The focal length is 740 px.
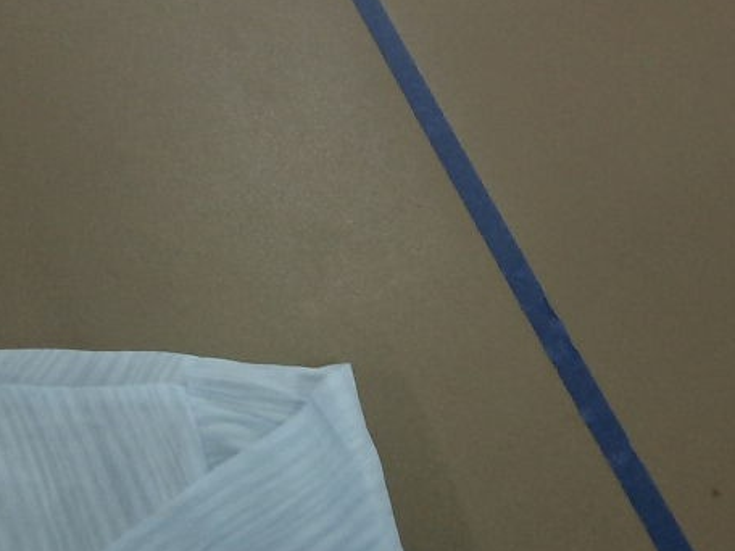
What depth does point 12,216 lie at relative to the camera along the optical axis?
0.853ft

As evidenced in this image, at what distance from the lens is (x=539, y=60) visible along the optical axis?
29.4 centimetres

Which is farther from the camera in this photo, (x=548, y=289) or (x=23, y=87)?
(x=23, y=87)

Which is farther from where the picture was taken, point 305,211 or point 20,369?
point 305,211

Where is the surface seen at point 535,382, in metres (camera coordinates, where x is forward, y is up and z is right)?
(0.244, -0.035, 0.055)

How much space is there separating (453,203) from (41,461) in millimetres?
161

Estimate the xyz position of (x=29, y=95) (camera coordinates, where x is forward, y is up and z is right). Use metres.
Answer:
(0.279, 0.067, -0.127)

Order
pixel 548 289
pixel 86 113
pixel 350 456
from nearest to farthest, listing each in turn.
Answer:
1. pixel 350 456
2. pixel 548 289
3. pixel 86 113

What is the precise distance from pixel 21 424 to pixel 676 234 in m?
0.23

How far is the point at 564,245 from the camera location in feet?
0.87

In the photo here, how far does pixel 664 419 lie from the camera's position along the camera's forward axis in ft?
0.79

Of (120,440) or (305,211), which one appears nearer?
(120,440)

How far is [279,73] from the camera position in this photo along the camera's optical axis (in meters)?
0.29

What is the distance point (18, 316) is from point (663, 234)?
0.22m

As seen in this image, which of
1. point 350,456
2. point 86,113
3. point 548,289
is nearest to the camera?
point 350,456

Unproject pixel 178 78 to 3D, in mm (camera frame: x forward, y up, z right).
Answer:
(285, 75, -72)

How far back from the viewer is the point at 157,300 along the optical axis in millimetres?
250

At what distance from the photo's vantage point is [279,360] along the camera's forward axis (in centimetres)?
24.4

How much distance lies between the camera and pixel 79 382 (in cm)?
23.7

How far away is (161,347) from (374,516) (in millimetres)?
89

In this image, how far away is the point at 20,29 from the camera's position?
291 mm

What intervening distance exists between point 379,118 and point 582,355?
0.372ft

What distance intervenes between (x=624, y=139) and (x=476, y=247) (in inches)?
2.90
